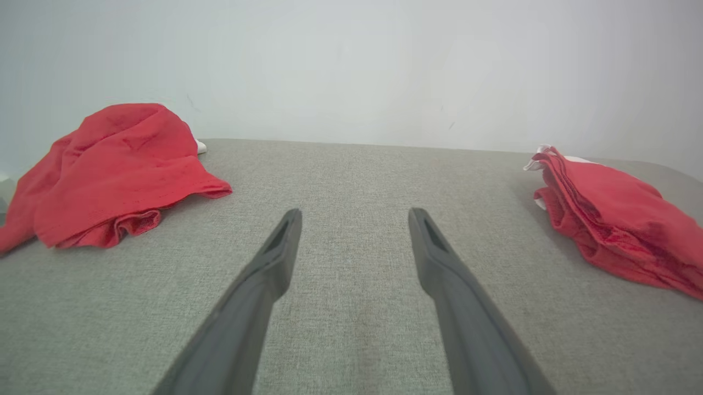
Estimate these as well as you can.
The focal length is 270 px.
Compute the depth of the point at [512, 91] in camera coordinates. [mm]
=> 574
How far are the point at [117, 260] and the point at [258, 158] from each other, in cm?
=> 20.7
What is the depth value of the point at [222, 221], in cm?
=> 25.5
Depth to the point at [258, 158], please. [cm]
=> 37.4
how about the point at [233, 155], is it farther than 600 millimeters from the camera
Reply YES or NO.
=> NO.
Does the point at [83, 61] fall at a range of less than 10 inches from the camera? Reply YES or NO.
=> NO.
